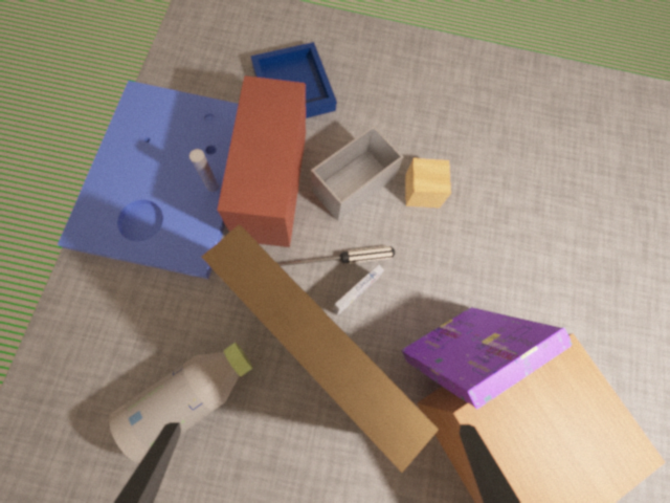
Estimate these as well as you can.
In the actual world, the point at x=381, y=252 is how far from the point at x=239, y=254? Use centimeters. 19.9
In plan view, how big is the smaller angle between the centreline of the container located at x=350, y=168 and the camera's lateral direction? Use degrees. 40
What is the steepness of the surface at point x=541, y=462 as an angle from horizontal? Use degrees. 0
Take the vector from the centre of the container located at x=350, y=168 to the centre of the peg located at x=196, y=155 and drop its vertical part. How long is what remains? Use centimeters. 16.1
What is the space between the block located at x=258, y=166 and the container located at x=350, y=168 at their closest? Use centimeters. 1.5
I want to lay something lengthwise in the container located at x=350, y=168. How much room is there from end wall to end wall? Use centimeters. 8.5
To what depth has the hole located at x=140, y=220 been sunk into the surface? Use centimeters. 1.1
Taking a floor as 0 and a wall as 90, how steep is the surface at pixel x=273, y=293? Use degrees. 0
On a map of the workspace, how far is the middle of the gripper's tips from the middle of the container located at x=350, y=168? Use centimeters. 23.8
